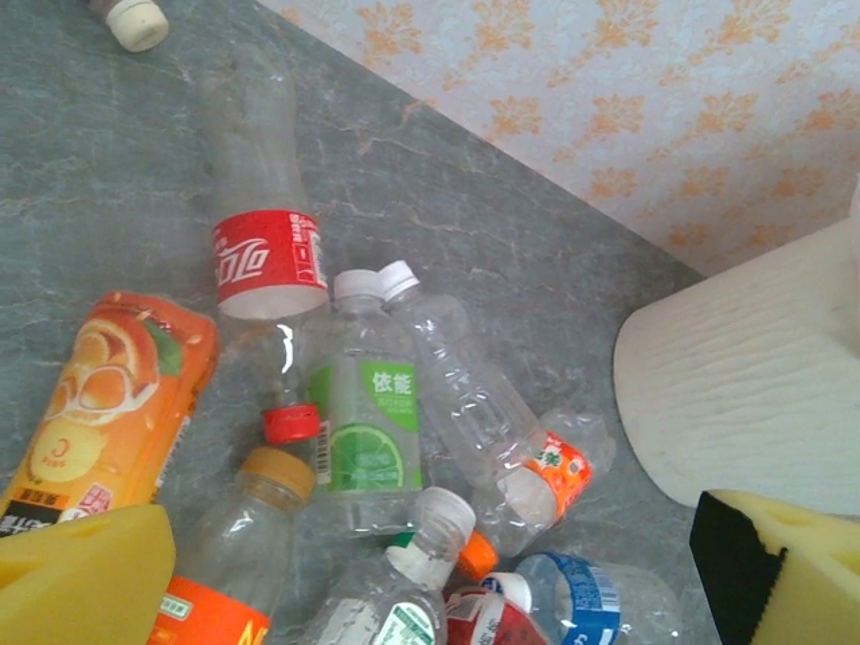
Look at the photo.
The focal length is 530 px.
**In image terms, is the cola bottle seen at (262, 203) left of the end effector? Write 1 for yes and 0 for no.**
1

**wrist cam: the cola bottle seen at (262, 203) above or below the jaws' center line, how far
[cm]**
0.4 cm up.

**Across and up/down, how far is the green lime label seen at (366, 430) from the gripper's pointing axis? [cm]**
3.6 cm left, then 10.9 cm down.

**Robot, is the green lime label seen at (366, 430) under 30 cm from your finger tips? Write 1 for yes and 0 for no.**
1

